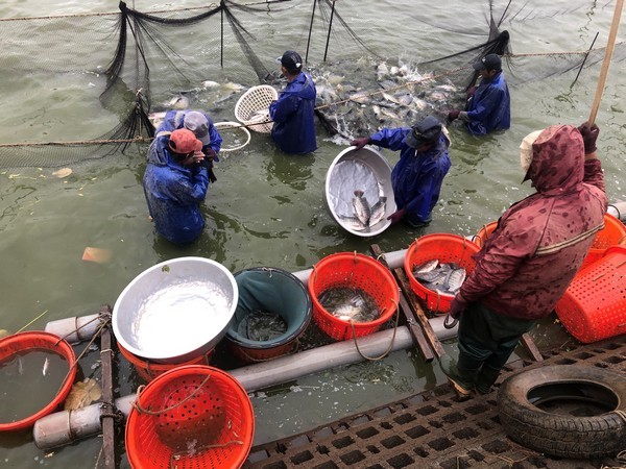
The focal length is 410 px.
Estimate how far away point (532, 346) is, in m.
4.621
